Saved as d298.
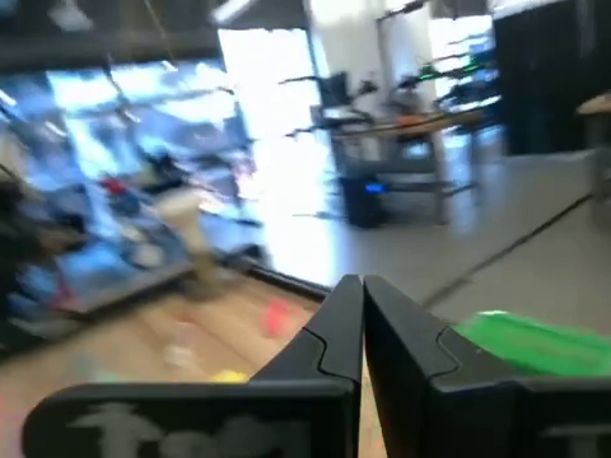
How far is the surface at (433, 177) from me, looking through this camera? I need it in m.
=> 3.53 metres.
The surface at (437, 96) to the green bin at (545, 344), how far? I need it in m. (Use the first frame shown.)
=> 3.73 metres.
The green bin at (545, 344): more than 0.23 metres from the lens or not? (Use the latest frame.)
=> Yep.
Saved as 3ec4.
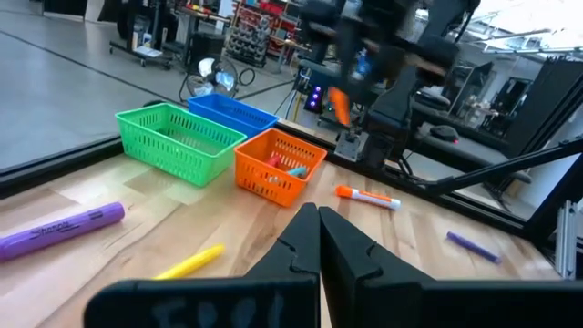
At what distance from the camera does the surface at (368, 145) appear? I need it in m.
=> 0.62 metres.
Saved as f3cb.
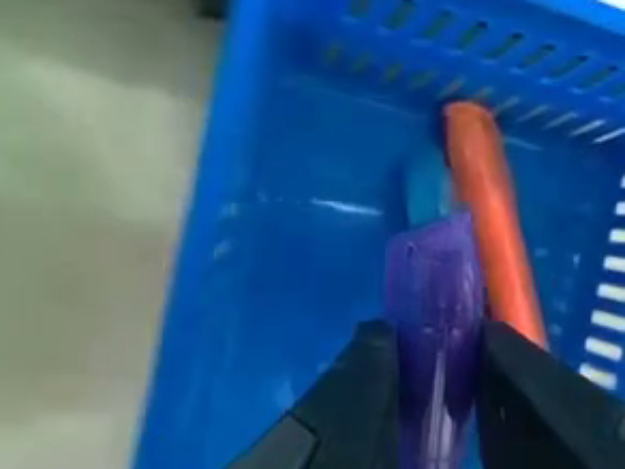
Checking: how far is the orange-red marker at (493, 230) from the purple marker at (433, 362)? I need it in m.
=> 0.06 metres.
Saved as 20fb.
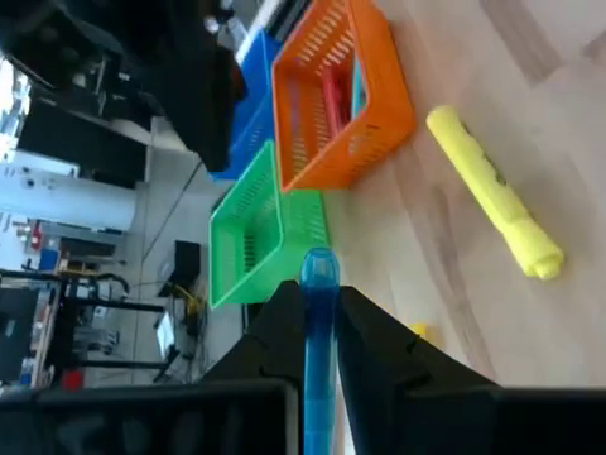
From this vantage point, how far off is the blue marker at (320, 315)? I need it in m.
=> 0.09 metres.
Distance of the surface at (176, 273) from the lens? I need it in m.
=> 3.06 metres.
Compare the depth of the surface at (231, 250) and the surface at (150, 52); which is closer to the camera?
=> The surface at (150, 52).
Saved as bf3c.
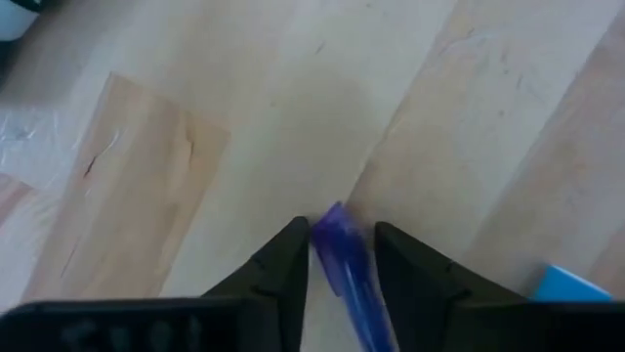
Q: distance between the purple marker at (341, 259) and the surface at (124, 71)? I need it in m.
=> 0.09 metres.
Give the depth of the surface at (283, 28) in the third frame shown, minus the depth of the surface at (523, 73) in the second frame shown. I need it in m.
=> -3.37 metres.
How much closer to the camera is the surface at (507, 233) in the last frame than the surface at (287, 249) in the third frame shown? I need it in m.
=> 0.05 metres.
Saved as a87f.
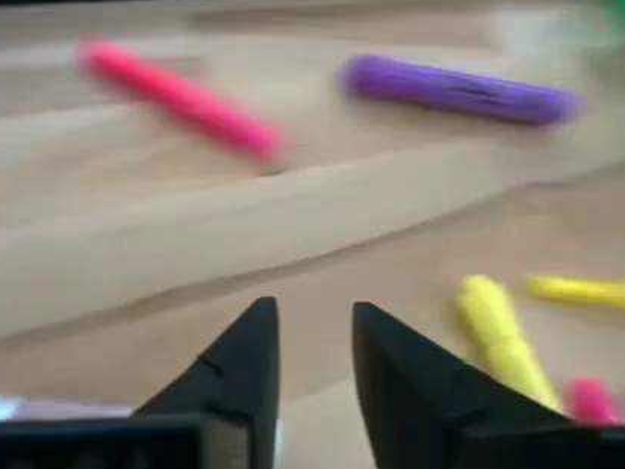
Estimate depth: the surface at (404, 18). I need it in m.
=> 0.26 metres.
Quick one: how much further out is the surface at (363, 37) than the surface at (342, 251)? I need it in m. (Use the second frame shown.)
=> 0.26 metres.
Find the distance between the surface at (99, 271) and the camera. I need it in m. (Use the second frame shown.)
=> 0.25 metres.
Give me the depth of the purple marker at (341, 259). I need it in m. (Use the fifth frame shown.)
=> 0.10 metres.
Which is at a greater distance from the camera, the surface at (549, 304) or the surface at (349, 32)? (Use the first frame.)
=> The surface at (349, 32).
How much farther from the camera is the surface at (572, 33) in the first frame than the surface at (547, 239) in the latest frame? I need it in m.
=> 3.45 metres.
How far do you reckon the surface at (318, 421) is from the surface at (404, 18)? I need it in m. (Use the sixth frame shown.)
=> 0.21 metres.
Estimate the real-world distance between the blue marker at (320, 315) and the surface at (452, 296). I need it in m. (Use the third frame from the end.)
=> 0.17 metres.
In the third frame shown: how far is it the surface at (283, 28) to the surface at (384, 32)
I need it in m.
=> 0.02 metres.
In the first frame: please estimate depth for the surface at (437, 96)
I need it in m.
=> 3.67 metres.
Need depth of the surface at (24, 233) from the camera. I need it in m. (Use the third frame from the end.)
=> 4.72 metres.
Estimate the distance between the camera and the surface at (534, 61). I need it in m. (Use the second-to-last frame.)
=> 0.10 metres.
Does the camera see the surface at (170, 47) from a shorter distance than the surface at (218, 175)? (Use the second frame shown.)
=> Nope.
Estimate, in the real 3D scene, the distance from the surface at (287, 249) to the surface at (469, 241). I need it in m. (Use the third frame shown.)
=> 0.07 metres.
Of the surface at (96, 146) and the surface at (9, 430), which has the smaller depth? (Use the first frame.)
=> The surface at (9, 430).
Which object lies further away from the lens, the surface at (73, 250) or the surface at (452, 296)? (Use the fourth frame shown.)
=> The surface at (73, 250).
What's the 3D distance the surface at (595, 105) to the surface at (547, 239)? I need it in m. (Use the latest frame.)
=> 0.10 metres.
